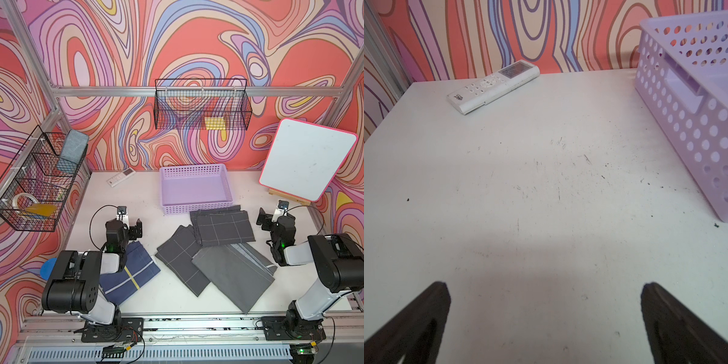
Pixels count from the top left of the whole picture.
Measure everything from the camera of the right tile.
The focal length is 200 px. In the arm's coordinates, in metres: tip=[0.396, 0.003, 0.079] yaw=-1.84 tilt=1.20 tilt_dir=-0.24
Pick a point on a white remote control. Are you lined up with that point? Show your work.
White remote control: at (494, 85)
Spot straight below the gripper: (549, 322)
Error right in the picture ≈ -0.083 m
Error up in the picture ≈ 0.304 m
Picture right, in the arm's axes = (cos(yaw), sin(yaw)) = (cos(-1.84), sin(-1.84)) = (-0.266, -0.964)
Picture up, in the arm's axes = (-sin(yaw), cos(yaw)) = (0.964, -0.266)
Move = error right × picture right + error up × picture up = -0.083 × (-0.266, -0.964) + 0.304 × (0.964, -0.266) = (0.315, -0.001) m
New position = tip + move = (0.396, 0.003) + (0.315, -0.001) = (0.711, 0.002) m
Length of the move = √(0.315² + (-0.001)²) = 0.315 m
Lined up (within 0.02 m)? 0.315 ≥ 0.02, so no
